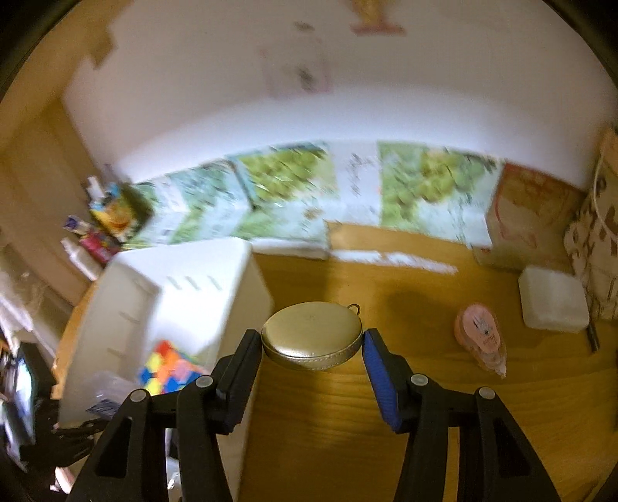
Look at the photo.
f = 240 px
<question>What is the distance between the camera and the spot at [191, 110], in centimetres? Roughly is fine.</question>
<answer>That's 25 cm.</answer>
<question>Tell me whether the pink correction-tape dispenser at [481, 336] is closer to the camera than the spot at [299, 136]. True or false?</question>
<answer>true</answer>
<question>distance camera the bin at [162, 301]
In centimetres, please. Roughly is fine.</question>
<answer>It's roughly 31 cm from the lens.</answer>
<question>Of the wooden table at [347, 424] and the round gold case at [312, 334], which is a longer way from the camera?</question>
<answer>That's the wooden table.</answer>
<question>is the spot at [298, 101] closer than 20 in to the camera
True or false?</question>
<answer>true</answer>
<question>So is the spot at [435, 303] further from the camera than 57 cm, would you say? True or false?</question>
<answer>false</answer>
